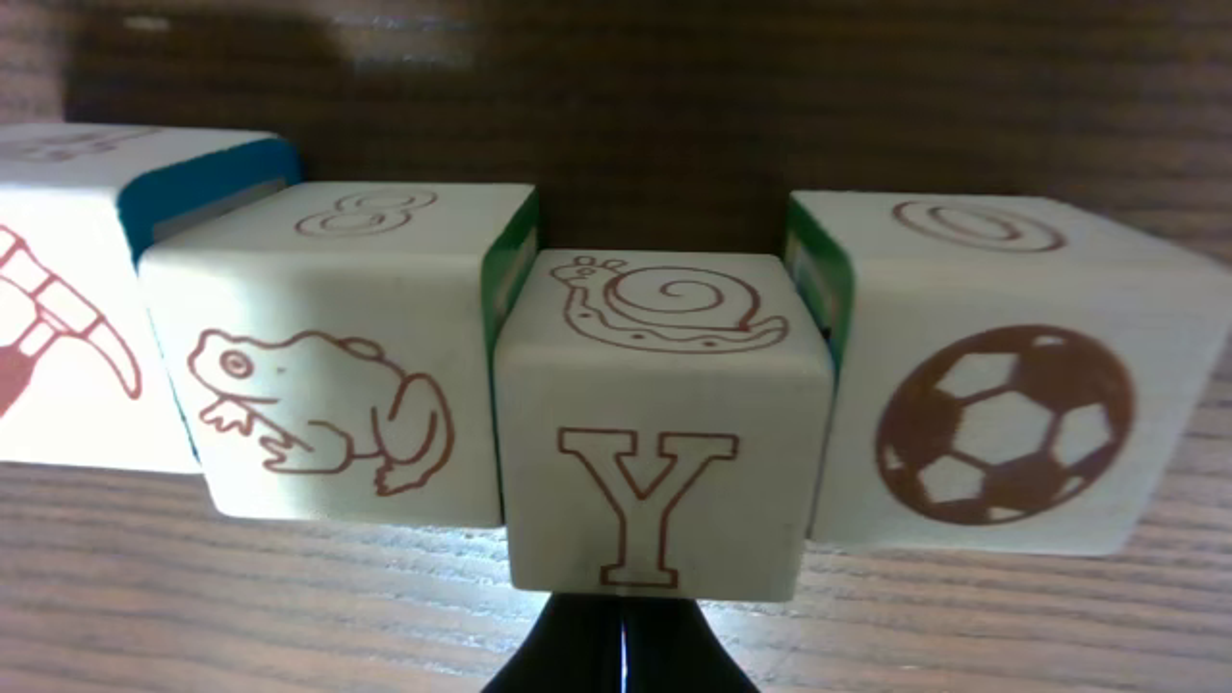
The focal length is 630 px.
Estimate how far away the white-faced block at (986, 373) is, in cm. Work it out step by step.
True size ≈ 3.0 cm
Opposite edges: (839, 368), (1204, 381)
Size in the image = sqrt((1204 - 839)^2 + (381 - 368)^2) = 365 px
Depth = focal length * true size / size in the image = 630 * 3.0 / 365 = 5.2 cm
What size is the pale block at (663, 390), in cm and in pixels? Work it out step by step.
True size ≈ 3.9 cm
Opposite edges: (658, 595), (667, 253)
Size in the image = sqrt((667 - 658)^2 + (595 - 253)^2) = 342 px
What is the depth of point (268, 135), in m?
0.071
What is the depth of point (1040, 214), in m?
0.065
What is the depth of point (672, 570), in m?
0.063
